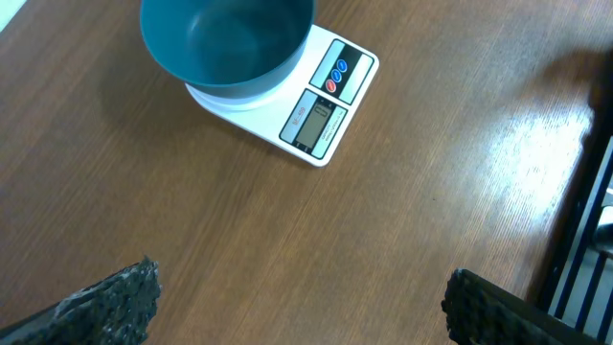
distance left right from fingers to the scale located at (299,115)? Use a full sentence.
I need to move sideways to line up with the scale, and the move is 0.9 cm left.
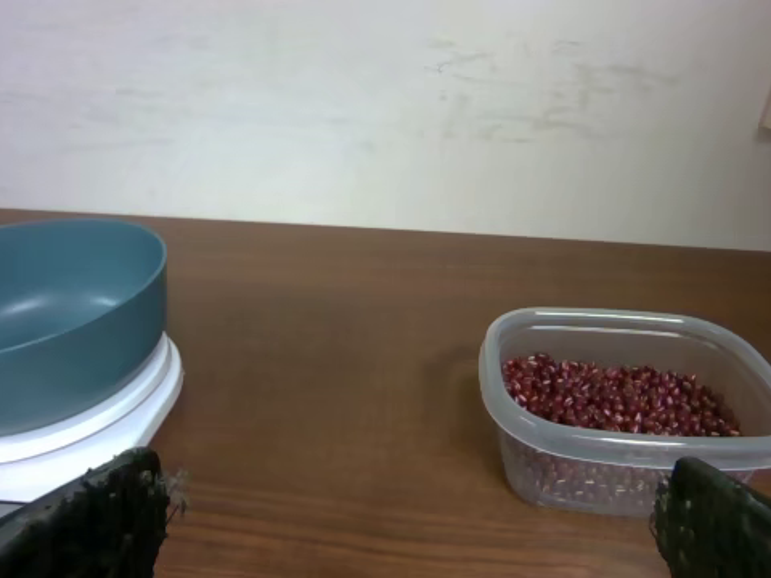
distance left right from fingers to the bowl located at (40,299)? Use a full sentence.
I need to move sideways to line up with the bowl located at (40,299), and the move is 26.8 cm left.
